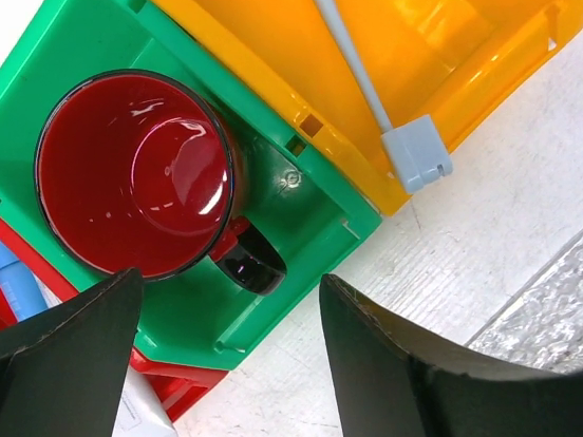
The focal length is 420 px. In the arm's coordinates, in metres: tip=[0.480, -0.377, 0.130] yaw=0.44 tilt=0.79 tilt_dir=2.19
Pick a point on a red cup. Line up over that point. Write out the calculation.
Red cup: at (140, 178)
Spot straight below the gripper: (241, 268)
Offset right in the picture: about -0.059 m
Offset up in the picture: about 0.038 m
Picture right, in the arm's axes = (cos(yaw), sin(yaw)) = (cos(0.44), sin(0.44)) = (0.905, 0.426)
Picture up, in the arm's axes = (-sin(yaw), cos(yaw)) = (-0.426, 0.905)
Move = offset right * picture right + offset up * picture up = -0.059 * (0.905, 0.426) + 0.038 * (-0.426, 0.905) = (-0.070, 0.009) m
Target = tip + move = (0.480, -0.377) + (-0.070, 0.009) = (0.410, -0.368) m
Length of the move = sqrt((-0.070)^2 + 0.009^2) = 0.071 m
Lined up before moving (within 0.02 m)? 0.071 >= 0.02, so no
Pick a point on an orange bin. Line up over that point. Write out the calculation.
Orange bin: at (448, 43)
Spot straight below the gripper: (241, 268)
Offset right in the picture: about 0.094 m
Offset up in the picture: about 0.108 m
Picture right, in the arm's axes = (cos(yaw), sin(yaw)) = (cos(0.44), sin(0.44)) = (0.905, 0.426)
Picture up, in the arm's axes = (-sin(yaw), cos(yaw)) = (-0.426, 0.905)
Move = offset right * picture right + offset up * picture up = 0.094 * (0.905, 0.426) + 0.108 * (-0.426, 0.905) = (0.039, 0.138) m
Target = tip + move = (0.480, -0.377) + (0.039, 0.138) = (0.519, -0.239) m
Length of the move = sqrt(0.039^2 + 0.138^2) = 0.143 m
Lined up before moving (within 0.02 m)? 0.143 >= 0.02, so no
